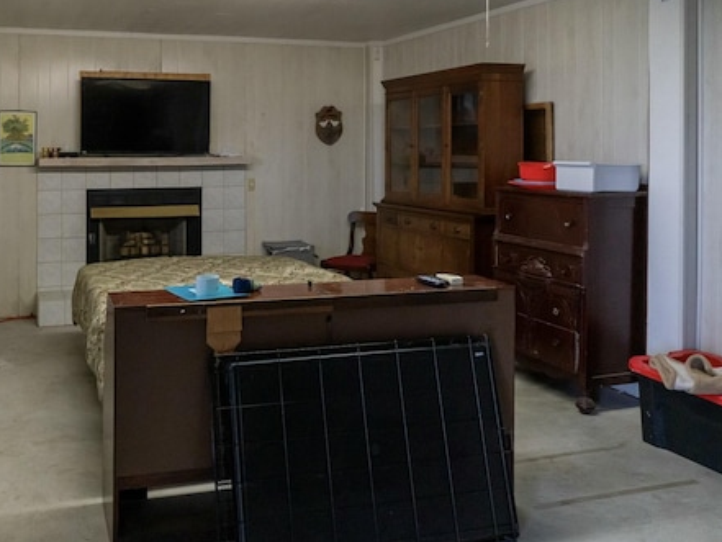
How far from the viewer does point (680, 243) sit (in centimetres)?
429

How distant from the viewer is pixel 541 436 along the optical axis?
403cm

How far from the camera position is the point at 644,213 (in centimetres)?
451

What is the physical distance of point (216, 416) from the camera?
2.68 m

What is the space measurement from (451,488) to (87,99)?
5.02m

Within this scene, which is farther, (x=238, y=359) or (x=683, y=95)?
(x=683, y=95)

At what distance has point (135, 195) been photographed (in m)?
6.88

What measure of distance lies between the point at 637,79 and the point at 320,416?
2.92 m

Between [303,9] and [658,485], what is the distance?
390 centimetres

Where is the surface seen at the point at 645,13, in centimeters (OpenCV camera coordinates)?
(152, -138, 450)

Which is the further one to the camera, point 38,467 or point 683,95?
point 683,95

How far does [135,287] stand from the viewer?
4.52m

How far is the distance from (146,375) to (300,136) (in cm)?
499

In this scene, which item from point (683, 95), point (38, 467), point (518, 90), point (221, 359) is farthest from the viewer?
point (518, 90)

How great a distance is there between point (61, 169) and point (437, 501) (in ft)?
16.2

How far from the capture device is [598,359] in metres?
4.46

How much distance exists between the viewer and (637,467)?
3629 millimetres

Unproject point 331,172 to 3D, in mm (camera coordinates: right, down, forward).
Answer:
(-267, -886, 7550)

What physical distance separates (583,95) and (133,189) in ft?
12.3

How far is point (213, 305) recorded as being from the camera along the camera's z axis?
2688mm

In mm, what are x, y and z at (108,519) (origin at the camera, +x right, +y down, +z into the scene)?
(-867, 856, 2872)

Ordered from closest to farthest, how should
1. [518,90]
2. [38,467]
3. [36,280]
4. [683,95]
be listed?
[38,467]
[683,95]
[518,90]
[36,280]

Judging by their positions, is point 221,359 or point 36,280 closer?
point 221,359
